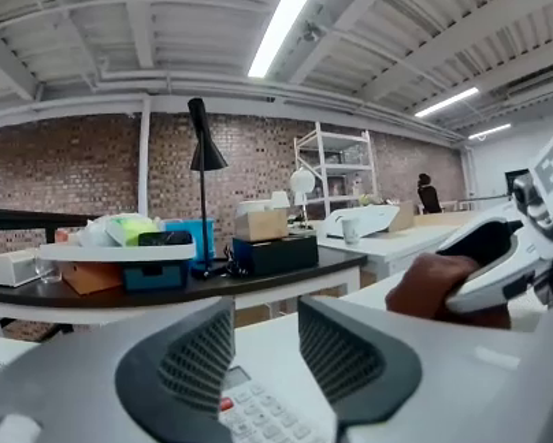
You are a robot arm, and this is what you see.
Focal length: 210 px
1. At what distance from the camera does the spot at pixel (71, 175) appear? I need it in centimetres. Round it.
Approximately 182 centimetres.
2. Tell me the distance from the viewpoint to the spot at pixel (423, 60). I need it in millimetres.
Approximately 2073 millimetres.
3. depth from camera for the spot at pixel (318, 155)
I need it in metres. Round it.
Approximately 3.06 metres.
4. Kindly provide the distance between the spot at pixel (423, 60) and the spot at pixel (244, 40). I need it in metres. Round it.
Approximately 2.46 metres.
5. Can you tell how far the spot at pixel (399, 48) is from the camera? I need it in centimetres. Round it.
Approximately 205 centimetres.
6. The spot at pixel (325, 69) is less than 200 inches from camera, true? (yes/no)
Yes.
